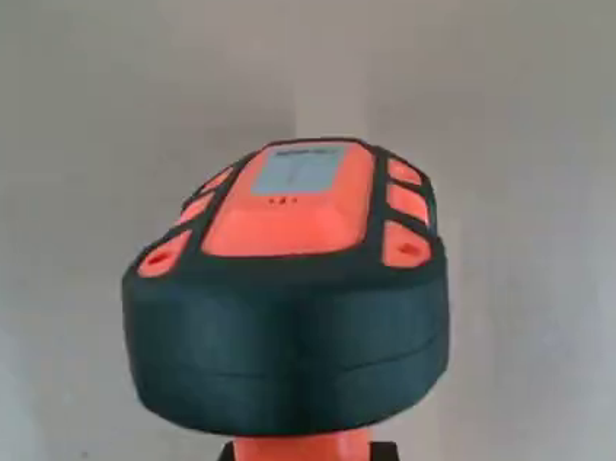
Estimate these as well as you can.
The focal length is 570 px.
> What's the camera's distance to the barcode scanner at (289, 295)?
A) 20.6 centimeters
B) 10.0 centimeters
B
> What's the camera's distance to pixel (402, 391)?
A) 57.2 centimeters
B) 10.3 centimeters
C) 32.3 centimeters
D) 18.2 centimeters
B
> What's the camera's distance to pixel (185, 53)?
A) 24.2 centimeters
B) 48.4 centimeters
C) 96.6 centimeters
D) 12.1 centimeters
A
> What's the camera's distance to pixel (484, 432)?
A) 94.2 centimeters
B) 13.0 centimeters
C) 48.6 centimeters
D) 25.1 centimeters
D
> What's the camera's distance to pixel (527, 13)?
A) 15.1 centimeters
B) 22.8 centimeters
B
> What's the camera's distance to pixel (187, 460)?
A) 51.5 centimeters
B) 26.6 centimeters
B
